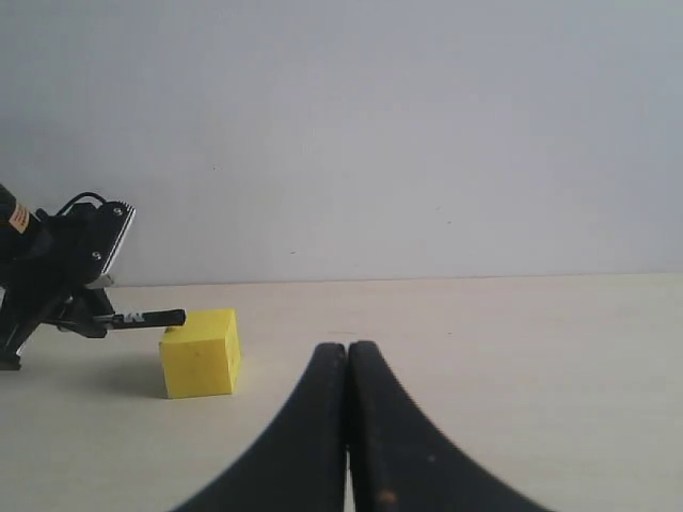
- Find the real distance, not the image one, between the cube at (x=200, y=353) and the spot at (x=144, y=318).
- 5.8 cm or so.
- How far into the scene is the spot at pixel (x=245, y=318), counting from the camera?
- I'd estimate 60.7 cm.
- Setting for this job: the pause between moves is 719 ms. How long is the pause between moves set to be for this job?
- The pause between moves is set to 719 ms.
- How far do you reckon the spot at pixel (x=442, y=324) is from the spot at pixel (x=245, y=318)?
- roughly 22.2 cm
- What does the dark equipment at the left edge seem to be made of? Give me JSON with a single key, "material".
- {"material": "mostly black plastic or metal, hard to say which from the photo"}
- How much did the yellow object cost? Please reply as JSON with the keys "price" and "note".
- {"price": null, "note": "The photo can't show what it cost, so I can't tell."}
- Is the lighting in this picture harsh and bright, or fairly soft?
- The lighting is fairly soft, with only gentle shadows on the surface.
